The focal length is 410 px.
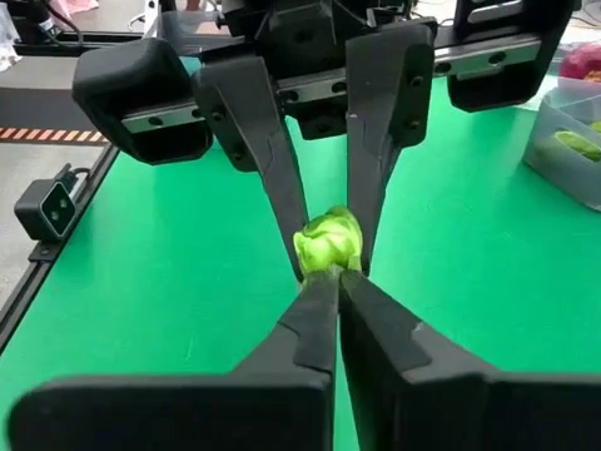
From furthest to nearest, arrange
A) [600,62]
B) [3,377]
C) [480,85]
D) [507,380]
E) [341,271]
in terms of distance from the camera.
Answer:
1. [600,62]
2. [3,377]
3. [480,85]
4. [341,271]
5. [507,380]

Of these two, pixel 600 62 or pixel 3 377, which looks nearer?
pixel 3 377

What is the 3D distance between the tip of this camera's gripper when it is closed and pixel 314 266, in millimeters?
9

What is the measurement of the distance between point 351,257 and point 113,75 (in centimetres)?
11.3

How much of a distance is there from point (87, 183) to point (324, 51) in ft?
1.340

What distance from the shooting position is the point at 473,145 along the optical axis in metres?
0.546

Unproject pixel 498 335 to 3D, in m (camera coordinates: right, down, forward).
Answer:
(0.168, 0.093, 0.348)

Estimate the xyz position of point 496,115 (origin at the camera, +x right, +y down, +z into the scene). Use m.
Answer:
(0.287, -0.160, 0.601)

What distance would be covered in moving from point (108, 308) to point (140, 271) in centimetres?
4.7

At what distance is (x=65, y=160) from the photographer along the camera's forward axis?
184.8 cm

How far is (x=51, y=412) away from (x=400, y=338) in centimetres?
5.1

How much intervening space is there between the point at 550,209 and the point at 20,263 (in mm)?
1586

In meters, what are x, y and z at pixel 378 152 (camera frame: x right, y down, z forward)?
(0.026, -0.024, 0.135)

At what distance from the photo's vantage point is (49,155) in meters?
1.876

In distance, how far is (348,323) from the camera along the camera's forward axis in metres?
0.088

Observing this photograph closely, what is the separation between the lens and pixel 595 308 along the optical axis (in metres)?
0.369

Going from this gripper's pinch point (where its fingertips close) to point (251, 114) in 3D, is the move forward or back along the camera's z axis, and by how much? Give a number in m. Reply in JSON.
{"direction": "forward", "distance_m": 0.037}

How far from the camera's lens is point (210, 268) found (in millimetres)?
393

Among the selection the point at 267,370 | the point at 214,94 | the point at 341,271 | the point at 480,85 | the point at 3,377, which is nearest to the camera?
the point at 267,370

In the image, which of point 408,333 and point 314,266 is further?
point 314,266

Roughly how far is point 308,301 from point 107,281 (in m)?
0.346

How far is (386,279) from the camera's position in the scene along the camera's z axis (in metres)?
0.387

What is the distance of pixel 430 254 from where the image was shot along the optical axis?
409mm

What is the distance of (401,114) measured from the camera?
0.525 ft

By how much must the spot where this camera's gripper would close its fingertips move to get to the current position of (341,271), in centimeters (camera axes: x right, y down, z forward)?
(0.3, -0.6, 0.2)

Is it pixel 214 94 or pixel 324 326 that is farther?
pixel 214 94

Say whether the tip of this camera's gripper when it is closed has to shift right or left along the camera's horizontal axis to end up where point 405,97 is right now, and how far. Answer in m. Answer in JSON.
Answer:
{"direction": "right", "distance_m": 0.031}
